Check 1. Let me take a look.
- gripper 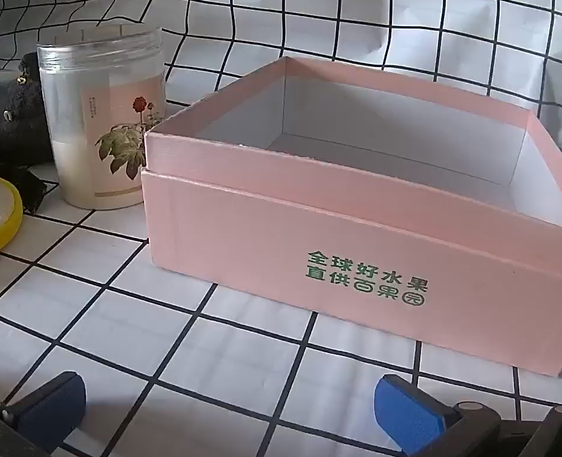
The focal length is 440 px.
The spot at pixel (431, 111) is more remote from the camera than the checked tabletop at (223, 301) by 12 centimeters.
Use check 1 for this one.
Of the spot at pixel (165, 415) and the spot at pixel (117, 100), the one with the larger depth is the spot at pixel (117, 100).
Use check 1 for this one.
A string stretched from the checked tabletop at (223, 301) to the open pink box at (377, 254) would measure 7 centimeters.
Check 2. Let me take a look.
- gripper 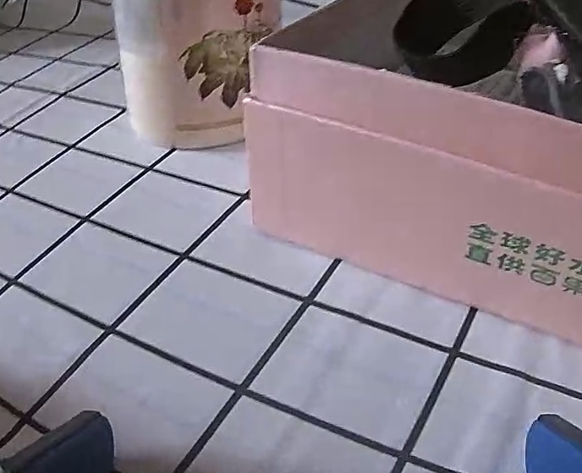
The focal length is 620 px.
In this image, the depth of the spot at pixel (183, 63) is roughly 24 centimeters.
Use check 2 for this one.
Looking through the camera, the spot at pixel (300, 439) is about 15 centimeters away.
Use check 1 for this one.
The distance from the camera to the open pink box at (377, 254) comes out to 15 centimeters.
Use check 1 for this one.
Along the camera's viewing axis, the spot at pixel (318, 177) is 15 centimeters out.
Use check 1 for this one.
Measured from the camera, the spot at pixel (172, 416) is 13 centimeters away.
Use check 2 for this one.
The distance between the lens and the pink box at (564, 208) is 14 centimeters.
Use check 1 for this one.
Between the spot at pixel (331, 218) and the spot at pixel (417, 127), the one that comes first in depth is the spot at pixel (331, 218).
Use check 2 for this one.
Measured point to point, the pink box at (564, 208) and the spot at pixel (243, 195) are 12 centimeters apart.
